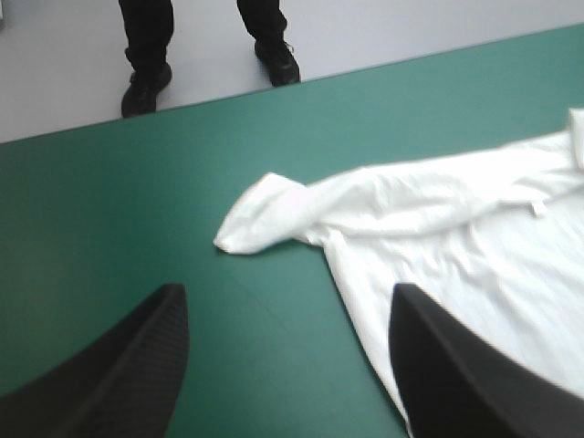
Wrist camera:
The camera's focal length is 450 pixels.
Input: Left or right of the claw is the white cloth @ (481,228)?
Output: Right
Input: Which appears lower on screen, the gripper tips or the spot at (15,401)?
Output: The spot at (15,401)
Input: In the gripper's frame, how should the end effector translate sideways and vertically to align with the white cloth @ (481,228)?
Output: 8 inches to the right, then 5 inches down
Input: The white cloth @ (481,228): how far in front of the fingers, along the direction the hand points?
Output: 13 inches
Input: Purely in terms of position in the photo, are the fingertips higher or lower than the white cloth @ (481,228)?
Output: Lower
